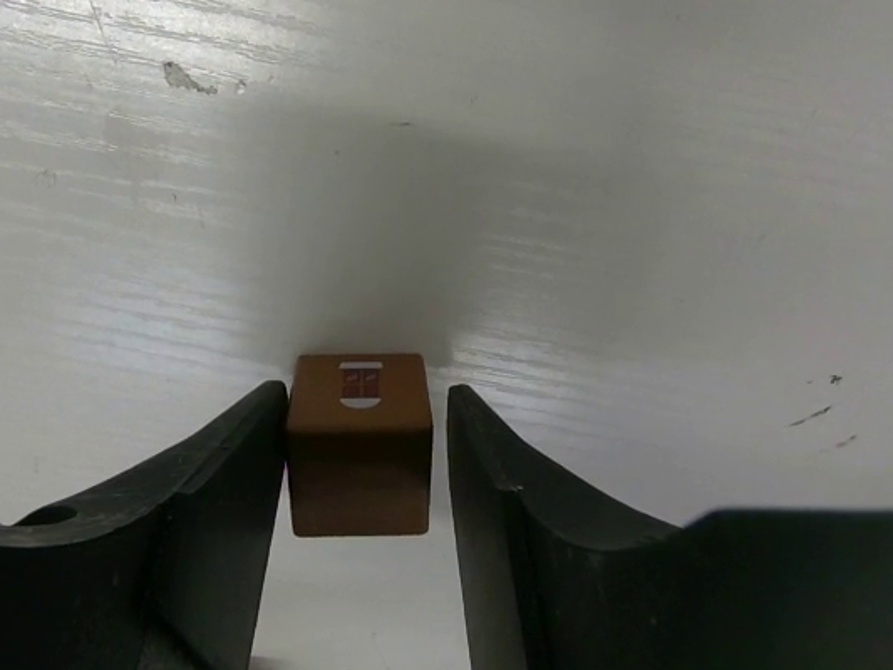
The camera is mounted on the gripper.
<question>depth of the wood block @ (359, 426)</question>
<answer>Its depth is about 13.0 centimeters.</answer>
<question>What's the physical length of the wood block @ (359, 426)?</question>
<answer>4.0 centimeters, roughly.</answer>
<question>will need to grip the wood block @ (359, 426), how wide is it</question>
<answer>Around 2.8 centimeters across.</answer>
